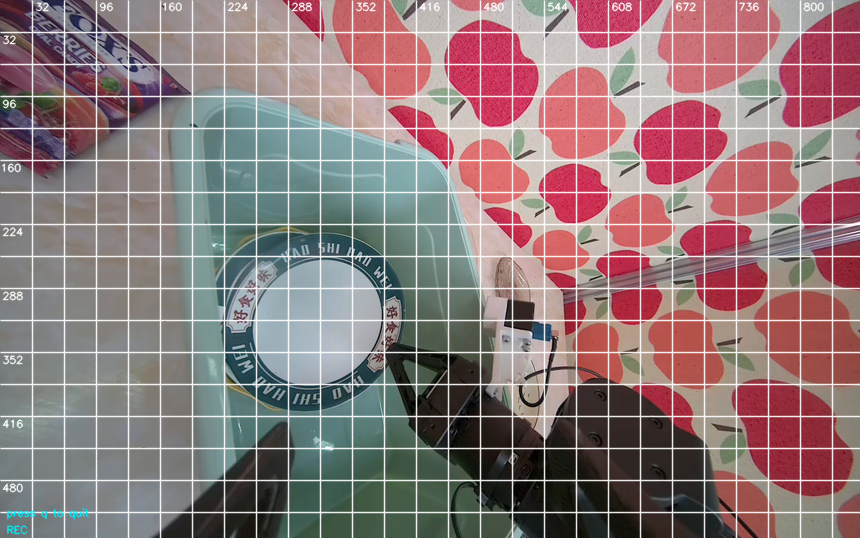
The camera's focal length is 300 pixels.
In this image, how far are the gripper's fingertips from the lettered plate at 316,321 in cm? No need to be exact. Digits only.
19
